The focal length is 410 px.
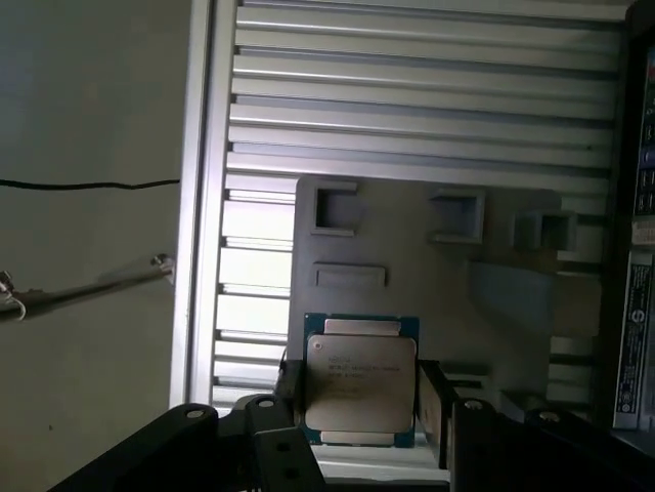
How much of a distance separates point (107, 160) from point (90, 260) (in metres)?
0.30

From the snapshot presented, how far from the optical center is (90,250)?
1.18 m

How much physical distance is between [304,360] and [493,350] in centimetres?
23.1

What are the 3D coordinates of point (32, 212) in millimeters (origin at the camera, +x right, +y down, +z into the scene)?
(-871, -112, 1176)

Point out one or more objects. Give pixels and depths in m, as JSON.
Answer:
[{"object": "cpu", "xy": [360, 354], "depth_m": 0.156}, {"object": "grey fixture plate", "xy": [409, 267], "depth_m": 0.330}]

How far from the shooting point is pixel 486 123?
0.33m

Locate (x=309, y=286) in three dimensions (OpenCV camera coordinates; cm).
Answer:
(-1.5, 2.9, 33.0)

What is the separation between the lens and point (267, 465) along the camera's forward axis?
0.281ft

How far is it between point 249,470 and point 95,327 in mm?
1275

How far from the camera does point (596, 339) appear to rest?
13.16 inches

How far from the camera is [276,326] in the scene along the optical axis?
0.34 metres

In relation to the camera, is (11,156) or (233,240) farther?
(11,156)

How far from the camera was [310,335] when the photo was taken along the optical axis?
6.21 inches

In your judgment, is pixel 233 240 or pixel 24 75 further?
pixel 24 75

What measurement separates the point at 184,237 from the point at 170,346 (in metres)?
0.96

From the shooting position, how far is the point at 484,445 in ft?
0.31

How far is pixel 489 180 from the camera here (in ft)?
1.09

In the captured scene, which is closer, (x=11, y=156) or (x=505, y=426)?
(x=505, y=426)
